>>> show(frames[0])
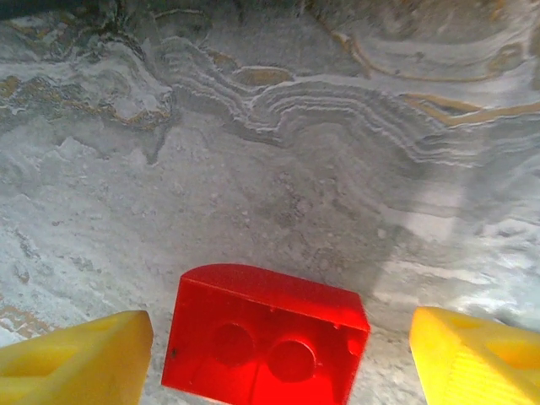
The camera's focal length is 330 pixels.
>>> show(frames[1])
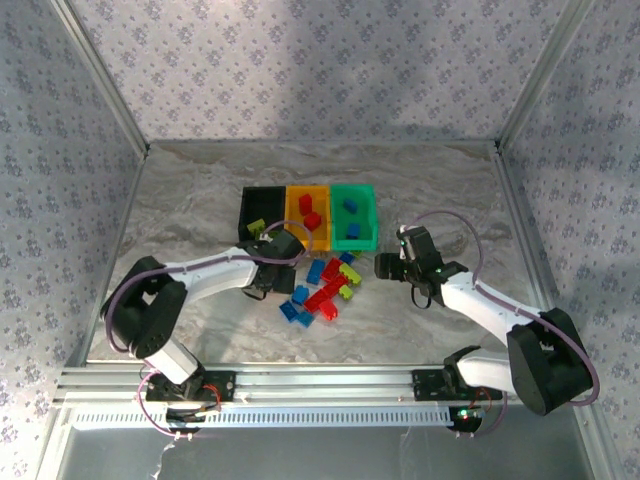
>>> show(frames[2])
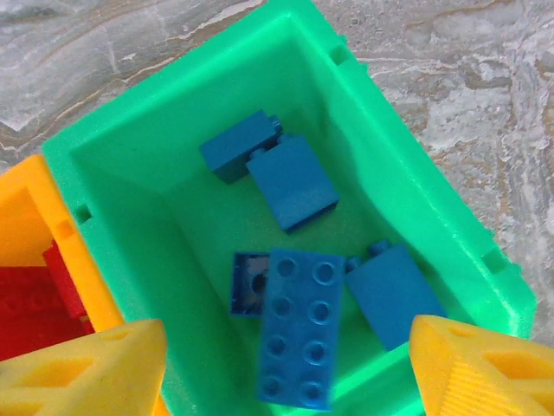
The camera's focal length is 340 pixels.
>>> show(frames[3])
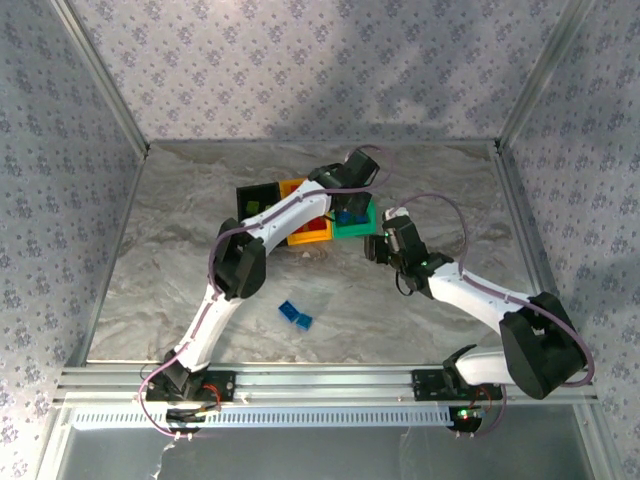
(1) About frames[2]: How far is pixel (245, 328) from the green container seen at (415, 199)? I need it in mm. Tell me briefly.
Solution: Roughly 114 mm in a straight line.
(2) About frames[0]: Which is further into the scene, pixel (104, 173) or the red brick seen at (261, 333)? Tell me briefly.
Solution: Farther: pixel (104, 173)
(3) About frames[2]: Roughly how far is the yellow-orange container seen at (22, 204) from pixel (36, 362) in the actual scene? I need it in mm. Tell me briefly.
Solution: Around 98 mm.
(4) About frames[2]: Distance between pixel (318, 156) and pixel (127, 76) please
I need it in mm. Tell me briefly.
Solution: 137 mm or so.
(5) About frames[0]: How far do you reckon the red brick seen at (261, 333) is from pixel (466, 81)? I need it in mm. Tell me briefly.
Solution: It comes to 86 mm.
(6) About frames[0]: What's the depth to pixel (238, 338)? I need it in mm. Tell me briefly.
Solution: I'd say 85 mm.
